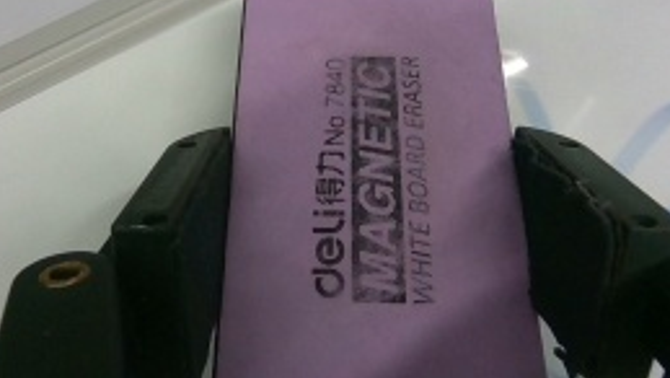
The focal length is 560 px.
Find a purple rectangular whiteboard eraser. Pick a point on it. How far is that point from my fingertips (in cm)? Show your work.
Where the fingertips would meet: at (366, 190), depth ≈ 11.4 cm
Purple rectangular whiteboard eraser: at (381, 353), depth ≈ 7.8 cm
Forward = object depth - fingertip depth = 7.8 - 11.4 = -3.6 cm
Right of the fingertips ≈ -0.1 cm
Down from the fingertips ≈ 2.0 cm
Total distance = √(forward² + right² + down²) = √((-3.6)² + (-0.1)² + 2.0²) = 4.1 cm
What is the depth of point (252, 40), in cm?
9.9
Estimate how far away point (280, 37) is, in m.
0.099
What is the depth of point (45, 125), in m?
0.138
